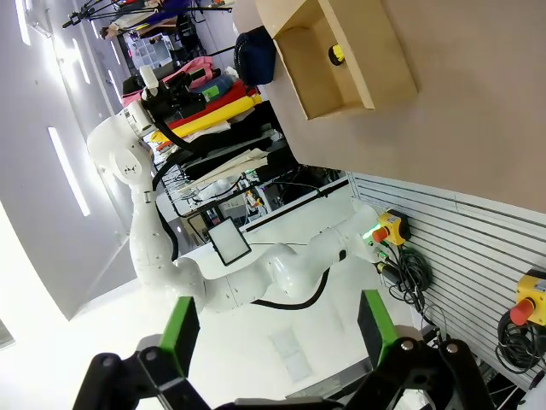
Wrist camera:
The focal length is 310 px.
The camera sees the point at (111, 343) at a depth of 1.9 m.
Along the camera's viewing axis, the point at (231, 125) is 2.0 m out.
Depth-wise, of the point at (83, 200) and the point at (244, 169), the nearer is the point at (244, 169).
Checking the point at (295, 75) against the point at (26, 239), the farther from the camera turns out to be the point at (26, 239).
